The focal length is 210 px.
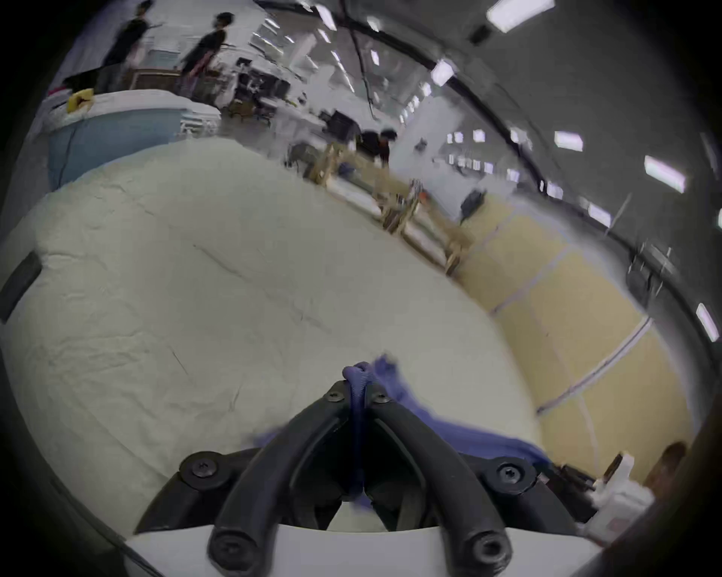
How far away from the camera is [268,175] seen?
803mm

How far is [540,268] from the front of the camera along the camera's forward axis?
5.036ft

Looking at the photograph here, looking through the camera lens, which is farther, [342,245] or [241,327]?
[342,245]

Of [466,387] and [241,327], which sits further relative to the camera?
[466,387]

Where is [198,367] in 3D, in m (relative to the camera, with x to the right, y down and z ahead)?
(-0.232, 0.112, 0.234)

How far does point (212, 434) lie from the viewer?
0.189 metres

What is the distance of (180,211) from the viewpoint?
36.5cm

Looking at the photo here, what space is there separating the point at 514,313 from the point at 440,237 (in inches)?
40.71

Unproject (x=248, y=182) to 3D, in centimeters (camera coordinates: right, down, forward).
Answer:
(-41.1, -39.5, 65.1)

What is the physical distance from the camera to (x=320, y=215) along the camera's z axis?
851mm

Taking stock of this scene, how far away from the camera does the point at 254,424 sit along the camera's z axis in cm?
23.7

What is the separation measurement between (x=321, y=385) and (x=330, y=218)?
0.736m

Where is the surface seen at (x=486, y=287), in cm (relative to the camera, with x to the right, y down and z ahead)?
(135.8, -2.8, 207.1)

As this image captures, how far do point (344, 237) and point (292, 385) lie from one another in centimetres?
63.7

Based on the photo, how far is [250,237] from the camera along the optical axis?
0.477m

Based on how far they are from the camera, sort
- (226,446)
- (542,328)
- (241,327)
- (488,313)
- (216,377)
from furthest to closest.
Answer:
1. (488,313)
2. (542,328)
3. (241,327)
4. (216,377)
5. (226,446)

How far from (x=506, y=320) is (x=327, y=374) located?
1.849 m

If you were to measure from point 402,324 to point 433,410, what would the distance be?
0.928 feet

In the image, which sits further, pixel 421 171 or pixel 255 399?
pixel 421 171

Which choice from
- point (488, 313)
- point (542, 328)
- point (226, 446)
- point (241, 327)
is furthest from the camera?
point (488, 313)

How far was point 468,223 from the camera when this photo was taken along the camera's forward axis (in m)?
3.041

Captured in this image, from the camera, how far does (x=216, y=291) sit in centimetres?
32.9

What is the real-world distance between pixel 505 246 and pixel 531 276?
657mm
